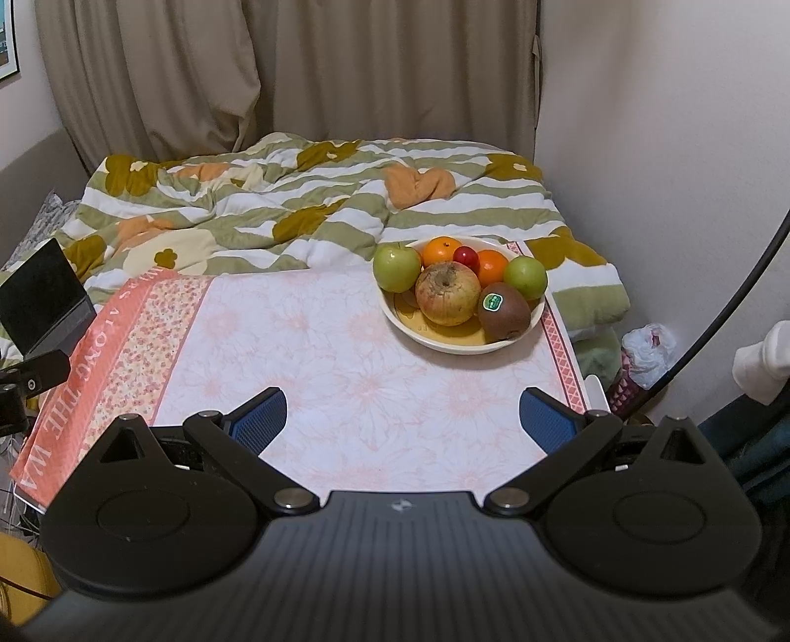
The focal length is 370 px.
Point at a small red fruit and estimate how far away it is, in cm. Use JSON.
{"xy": [465, 256], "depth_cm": 42.5}
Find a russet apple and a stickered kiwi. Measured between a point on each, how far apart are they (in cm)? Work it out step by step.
Russet apple: at (447, 293), depth ≈ 38.3 cm
Stickered kiwi: at (504, 310), depth ≈ 35.9 cm
Gap across the image ≈ 5.8 cm
Depth gap = 38.3 - 35.9 = 2.4 cm
Distance = √(gap across the image² + depth gap²) = √(5.8² + 2.4²) = 6.3 cm
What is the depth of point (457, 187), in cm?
103.6
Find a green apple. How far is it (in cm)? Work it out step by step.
Pixel: (396, 266)
Edges: (396, 242), (399, 293)
Apparent size = √((399 - 396)² + (293 - 242)²) = 51 px
Real size ≈ 5.7 cm
Distance from the camera = focal length × real size / apparent size = 370 × 5.7 / 51 = 41.4 cm
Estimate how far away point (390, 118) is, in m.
1.403
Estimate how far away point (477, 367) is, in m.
0.387
